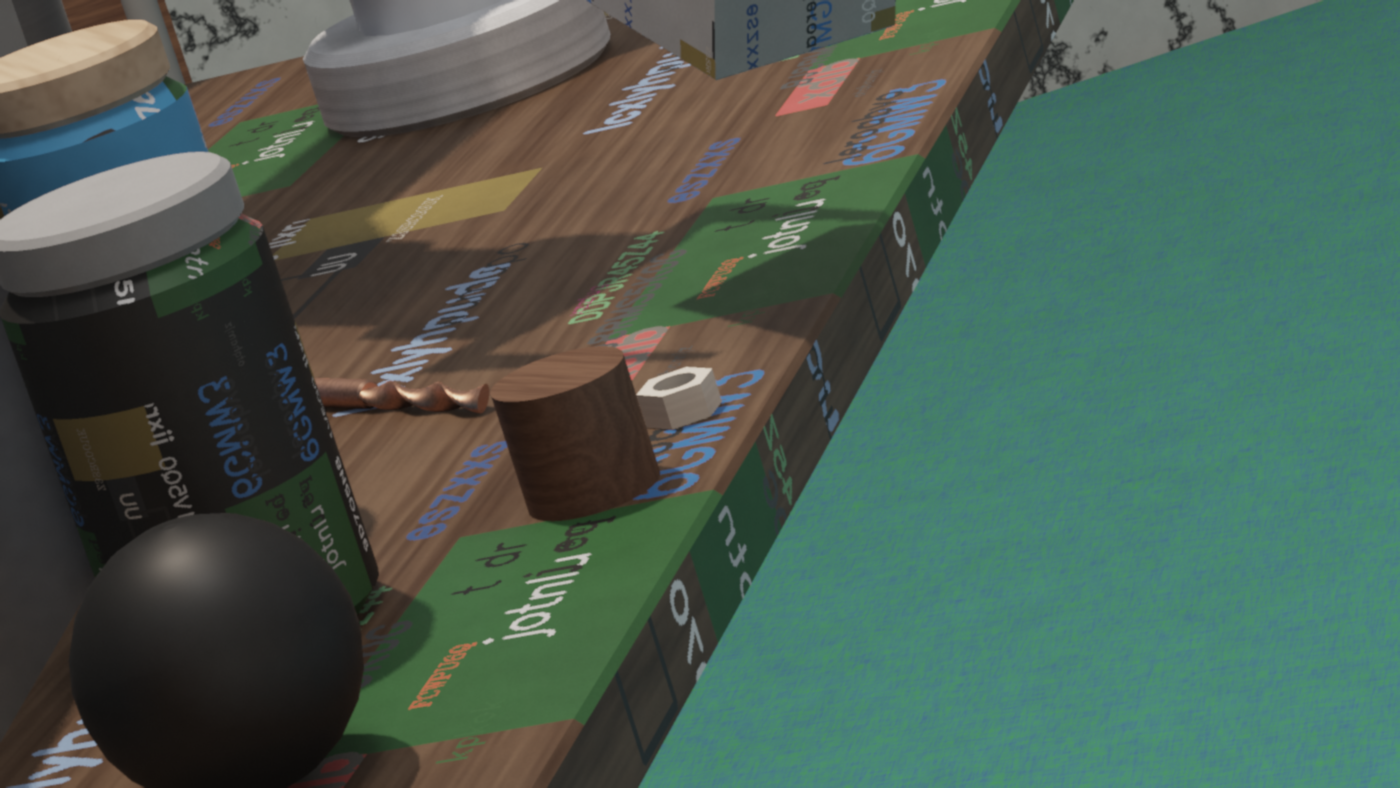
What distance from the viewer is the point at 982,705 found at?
9.649 feet

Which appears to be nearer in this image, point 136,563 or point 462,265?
point 136,563

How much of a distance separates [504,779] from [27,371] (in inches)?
7.22

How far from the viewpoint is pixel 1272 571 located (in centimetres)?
302.7

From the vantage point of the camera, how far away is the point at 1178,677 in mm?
2884

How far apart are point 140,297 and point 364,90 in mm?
589

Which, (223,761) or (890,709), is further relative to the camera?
(890,709)

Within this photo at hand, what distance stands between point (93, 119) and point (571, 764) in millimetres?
258

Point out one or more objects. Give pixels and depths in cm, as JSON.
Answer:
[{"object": "ball", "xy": [216, 656], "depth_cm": 83.3}]

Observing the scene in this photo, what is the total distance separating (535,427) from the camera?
988 mm

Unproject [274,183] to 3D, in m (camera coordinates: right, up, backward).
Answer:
(-0.166, 0.082, -1.485)

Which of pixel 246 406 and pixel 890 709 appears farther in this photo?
pixel 890 709

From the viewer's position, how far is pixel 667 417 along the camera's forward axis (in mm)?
1041

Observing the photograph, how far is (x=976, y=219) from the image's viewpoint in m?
4.23

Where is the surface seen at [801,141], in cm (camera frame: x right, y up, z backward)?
(3.5, 8.7, -130.6)

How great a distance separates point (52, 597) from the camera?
102.6 centimetres

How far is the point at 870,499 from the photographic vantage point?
11.349ft

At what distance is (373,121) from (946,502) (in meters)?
1.93
